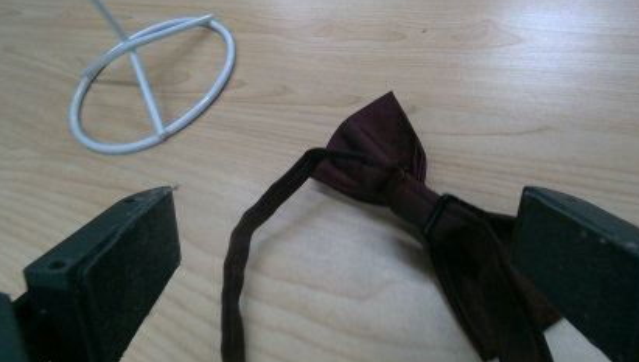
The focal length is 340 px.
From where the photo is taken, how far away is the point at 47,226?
0.206m

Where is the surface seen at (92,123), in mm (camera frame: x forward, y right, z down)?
(247, -168, -43)

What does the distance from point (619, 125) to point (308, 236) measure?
0.155 m

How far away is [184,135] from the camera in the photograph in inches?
8.61

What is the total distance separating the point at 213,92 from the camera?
0.225m

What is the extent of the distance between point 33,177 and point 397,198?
24.8 cm

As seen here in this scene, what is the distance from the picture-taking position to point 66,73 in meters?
0.293

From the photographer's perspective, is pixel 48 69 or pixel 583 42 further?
pixel 48 69

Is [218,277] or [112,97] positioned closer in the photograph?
[218,277]

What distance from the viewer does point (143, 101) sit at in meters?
0.245

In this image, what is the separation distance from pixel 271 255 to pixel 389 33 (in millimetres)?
161

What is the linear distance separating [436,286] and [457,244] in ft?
0.082

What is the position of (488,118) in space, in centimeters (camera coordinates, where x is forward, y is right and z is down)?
(17.5, 8.8, -3.2)

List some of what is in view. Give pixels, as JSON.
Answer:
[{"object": "dark bow tie", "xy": [392, 181]}]

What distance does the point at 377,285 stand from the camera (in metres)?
0.148

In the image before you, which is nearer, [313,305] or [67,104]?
[313,305]

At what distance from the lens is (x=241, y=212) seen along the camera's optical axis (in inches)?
7.15

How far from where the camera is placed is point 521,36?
0.647ft
